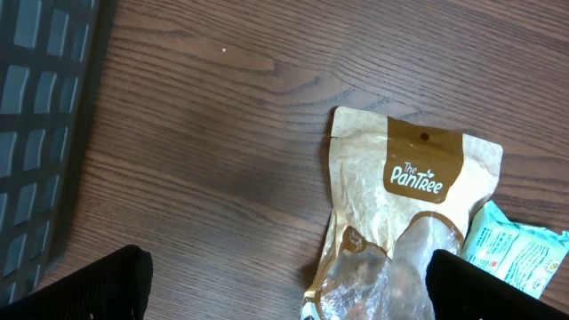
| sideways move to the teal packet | 194 mm to the right |
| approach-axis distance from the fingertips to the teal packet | 112 mm |
